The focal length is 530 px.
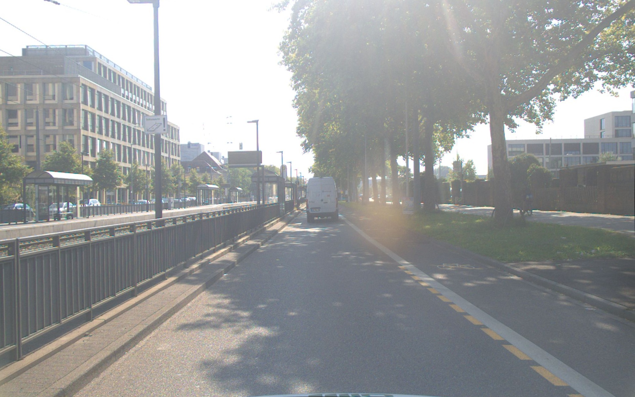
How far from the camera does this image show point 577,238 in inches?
575

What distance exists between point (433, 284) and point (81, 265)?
234 inches

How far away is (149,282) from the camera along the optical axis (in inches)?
316

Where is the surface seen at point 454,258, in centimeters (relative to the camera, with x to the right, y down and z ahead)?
(321, 147, 1297)

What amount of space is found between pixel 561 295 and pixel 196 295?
18.8 feet

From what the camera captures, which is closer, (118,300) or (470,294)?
(118,300)

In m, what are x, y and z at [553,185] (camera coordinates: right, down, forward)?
(18.39, -0.78, 42.60)

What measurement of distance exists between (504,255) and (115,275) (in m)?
9.04

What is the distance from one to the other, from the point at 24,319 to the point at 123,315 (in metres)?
1.84

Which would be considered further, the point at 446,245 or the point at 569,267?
the point at 446,245

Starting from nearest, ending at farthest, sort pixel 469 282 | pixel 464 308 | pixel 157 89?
pixel 464 308, pixel 157 89, pixel 469 282

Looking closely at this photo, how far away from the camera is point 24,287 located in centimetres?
447

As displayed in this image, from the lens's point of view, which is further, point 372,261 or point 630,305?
point 372,261

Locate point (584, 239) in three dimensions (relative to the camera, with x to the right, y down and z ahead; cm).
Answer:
(732, 117, 1491)

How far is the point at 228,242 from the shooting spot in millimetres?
15270

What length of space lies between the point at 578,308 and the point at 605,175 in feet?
81.0

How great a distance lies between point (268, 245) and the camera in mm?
17707

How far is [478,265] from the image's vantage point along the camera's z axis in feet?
39.3

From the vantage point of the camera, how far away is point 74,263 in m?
5.38

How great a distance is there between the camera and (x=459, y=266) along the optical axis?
1173 centimetres

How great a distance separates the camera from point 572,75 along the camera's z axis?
25.0m

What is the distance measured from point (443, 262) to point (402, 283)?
3.33 meters

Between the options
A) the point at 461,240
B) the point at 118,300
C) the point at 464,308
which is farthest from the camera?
the point at 461,240
